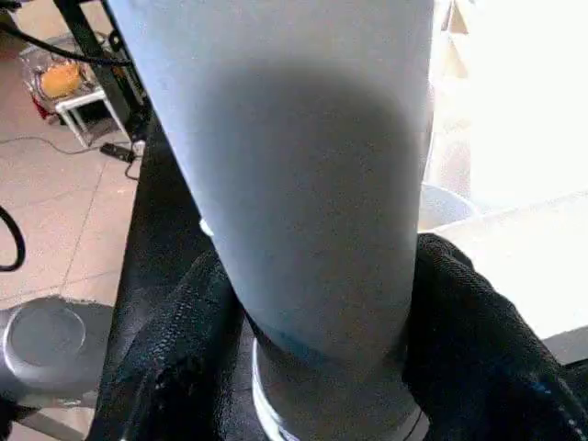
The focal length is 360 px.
> Find a leg and give the pixel. Format: JSON
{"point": [304, 164]}
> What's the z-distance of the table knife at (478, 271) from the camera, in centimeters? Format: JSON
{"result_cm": null}
